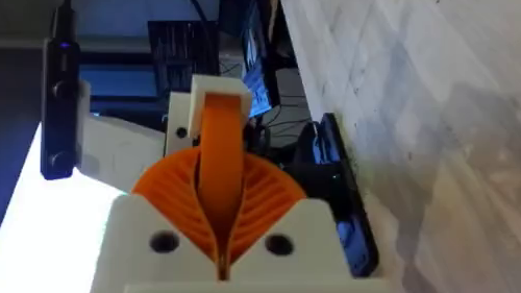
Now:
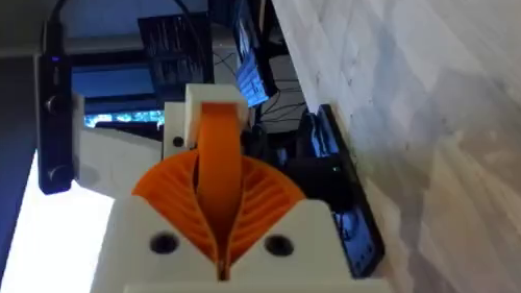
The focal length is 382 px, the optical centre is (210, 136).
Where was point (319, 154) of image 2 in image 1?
[319, 162]
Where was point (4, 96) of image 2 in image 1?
[6, 86]
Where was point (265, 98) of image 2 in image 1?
[268, 108]
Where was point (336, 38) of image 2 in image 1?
[346, 48]
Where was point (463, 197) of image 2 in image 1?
[464, 207]
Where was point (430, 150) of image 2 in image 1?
[434, 160]
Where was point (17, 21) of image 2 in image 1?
[27, 13]
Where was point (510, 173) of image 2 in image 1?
[514, 183]
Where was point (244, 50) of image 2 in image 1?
[251, 59]
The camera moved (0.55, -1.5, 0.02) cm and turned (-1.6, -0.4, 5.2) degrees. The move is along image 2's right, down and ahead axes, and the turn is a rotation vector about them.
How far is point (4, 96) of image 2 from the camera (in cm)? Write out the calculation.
Same point in image 1: (6, 86)
Lens distortion: small
With the camera's turn undone = (6, 86) rotated by (1.6, 0.4, -5.2) degrees = (5, 94)
Shift in y = 94 - 96 = -2 px, too small to triangulate
Depth: about 359.7 cm
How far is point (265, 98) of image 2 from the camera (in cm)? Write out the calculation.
Same point in image 1: (268, 108)
Lens distortion: small
With the camera's turn undone = (268, 108) rotated by (1.6, 0.4, -5.2) degrees = (268, 92)
Shift in y = 92 - 98 = -6 px, too small to triangulate
Depth: about 92.1 cm
